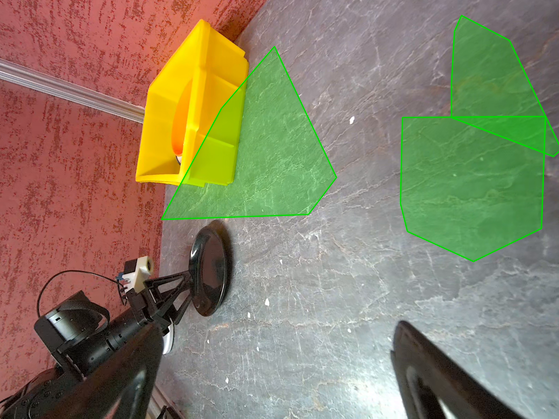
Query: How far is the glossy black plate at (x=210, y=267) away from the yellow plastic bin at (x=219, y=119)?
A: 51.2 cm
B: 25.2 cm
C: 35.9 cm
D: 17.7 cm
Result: B
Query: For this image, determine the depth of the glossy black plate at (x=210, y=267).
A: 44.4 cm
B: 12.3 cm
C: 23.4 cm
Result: A
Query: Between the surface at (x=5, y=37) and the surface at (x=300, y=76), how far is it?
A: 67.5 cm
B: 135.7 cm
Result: A
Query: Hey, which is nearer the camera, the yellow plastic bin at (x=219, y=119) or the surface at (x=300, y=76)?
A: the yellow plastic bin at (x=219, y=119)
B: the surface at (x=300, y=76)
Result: B
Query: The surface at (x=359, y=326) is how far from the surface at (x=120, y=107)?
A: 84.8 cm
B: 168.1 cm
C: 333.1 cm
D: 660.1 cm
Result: A
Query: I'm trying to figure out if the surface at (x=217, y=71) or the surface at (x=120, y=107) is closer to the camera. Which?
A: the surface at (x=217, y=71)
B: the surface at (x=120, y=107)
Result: A
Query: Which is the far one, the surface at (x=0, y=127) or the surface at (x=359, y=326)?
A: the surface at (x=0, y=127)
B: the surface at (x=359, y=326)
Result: A
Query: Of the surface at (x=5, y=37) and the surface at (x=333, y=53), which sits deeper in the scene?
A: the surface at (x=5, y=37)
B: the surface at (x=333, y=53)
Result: A
